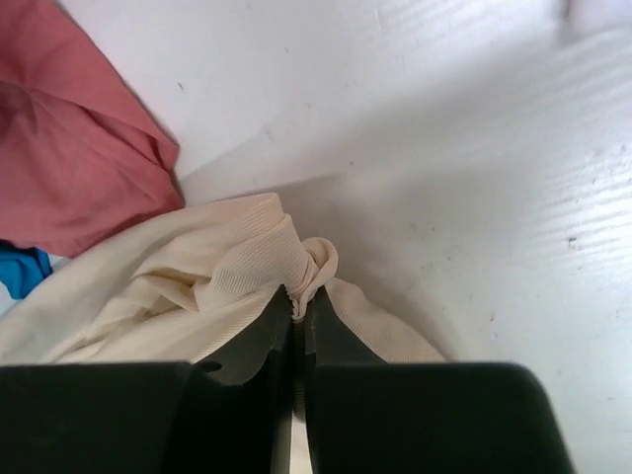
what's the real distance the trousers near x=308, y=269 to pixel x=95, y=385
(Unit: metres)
The distance is about 0.12 metres.
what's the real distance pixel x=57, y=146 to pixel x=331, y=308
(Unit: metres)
The distance is about 0.18 metres.
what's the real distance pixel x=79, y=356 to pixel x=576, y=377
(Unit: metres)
The distance is about 0.28 metres.
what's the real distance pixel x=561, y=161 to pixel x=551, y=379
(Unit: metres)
The distance is about 0.10 metres.
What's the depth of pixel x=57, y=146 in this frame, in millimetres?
The depth is 201 millimetres.
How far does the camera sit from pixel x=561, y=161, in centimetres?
I'd say 13 centimetres.
